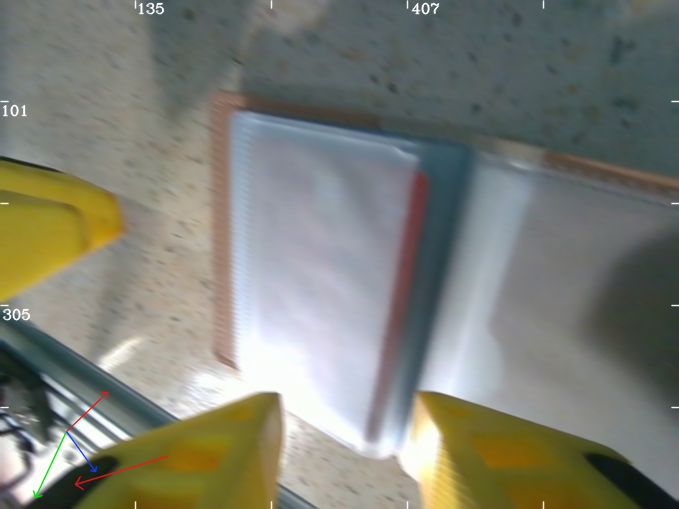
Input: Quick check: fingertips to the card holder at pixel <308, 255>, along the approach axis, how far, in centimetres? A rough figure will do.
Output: 4
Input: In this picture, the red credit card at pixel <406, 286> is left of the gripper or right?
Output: right
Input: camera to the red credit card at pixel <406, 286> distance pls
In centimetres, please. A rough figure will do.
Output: 11
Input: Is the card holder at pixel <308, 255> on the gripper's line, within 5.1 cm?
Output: yes
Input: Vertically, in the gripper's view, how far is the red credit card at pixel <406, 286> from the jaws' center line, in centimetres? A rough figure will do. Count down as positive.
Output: -2
